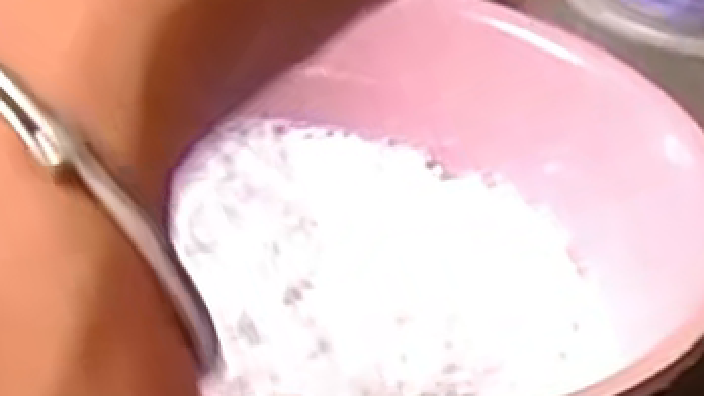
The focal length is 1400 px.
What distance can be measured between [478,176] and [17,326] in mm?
591

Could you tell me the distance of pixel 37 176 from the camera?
0.17 m

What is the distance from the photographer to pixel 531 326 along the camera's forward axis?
647 mm

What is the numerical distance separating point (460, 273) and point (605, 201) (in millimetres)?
81

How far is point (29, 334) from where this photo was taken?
0.533 feet

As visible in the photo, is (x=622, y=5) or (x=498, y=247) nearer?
(x=498, y=247)

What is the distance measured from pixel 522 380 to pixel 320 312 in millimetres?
94

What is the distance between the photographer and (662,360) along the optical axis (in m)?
0.50

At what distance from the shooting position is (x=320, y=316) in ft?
2.04

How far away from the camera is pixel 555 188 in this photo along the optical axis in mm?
713

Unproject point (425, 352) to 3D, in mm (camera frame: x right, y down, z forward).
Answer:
(32, 68, 612)

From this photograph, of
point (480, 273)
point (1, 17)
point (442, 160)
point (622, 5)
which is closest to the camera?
point (1, 17)

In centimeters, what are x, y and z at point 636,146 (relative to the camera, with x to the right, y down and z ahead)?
(13.5, -2.4, 68.0)

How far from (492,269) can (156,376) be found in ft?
1.71

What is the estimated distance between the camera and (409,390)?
58.9 cm

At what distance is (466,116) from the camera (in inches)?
29.16

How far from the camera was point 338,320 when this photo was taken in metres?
0.62

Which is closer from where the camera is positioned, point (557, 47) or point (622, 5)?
point (557, 47)

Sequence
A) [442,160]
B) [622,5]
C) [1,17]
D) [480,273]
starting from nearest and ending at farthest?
1. [1,17]
2. [480,273]
3. [442,160]
4. [622,5]

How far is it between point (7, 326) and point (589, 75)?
0.57 m

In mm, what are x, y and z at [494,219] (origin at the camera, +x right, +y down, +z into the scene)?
(72, 11, 722)

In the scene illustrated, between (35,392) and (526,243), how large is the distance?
555 mm

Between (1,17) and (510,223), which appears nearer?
(1,17)
